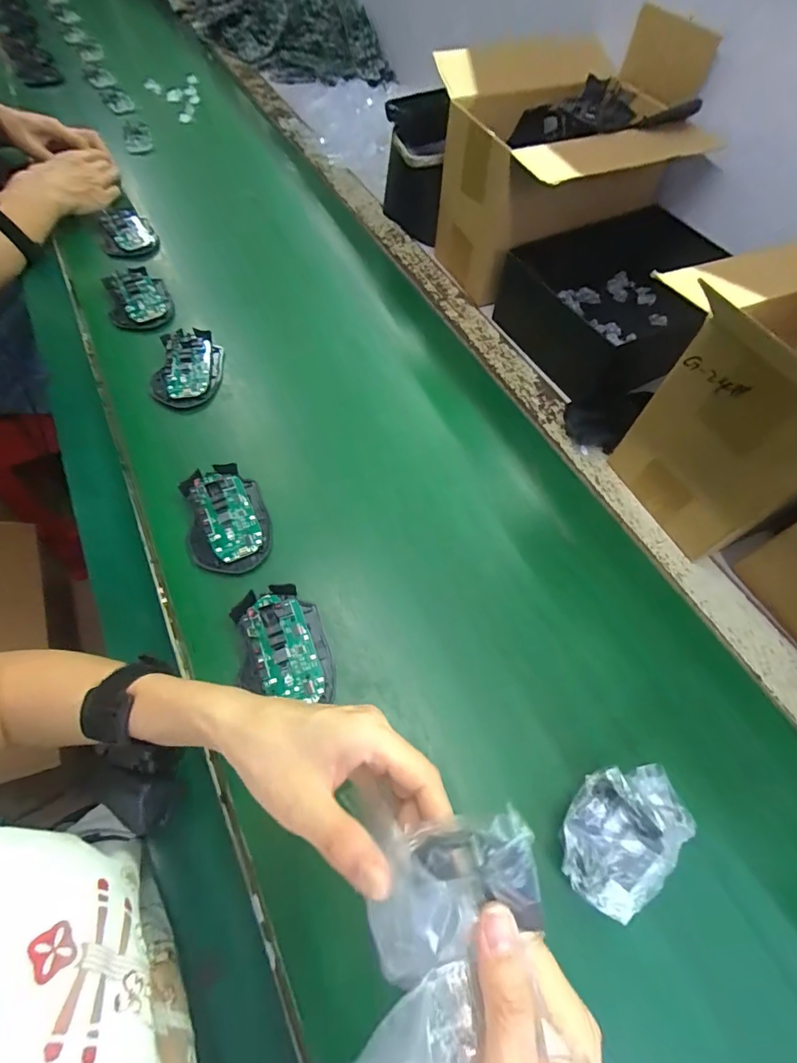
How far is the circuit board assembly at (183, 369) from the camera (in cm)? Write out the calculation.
Opposite edges: (182, 328), (182, 411)
Actual size ~ 9.6 cm
Apparent size = 411 - 328 = 83 px
Focal length ~ 460 px
Depth = focal length * actual size / apparent size = 460 * 9.6 / 83 = 53.2 cm
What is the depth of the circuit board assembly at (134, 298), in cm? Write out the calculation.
Opposite edges: (109, 299), (172, 299)
Actual size ~ 8.4 cm
Apparent size = 172 - 109 = 63 px
Depth = focal length * actual size / apparent size = 460 * 8.4 / 63 = 61.3 cm
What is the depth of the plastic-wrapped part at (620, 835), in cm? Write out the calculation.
Opposite edges: (662, 767), (582, 899)
Actual size ~ 10.0 cm
Apparent size = sqrt((662 - 582)**2 + (899 - 767)**2) = 154 px
Depth = focal length * actual size / apparent size = 460 * 10.0 / 154 = 29.9 cm
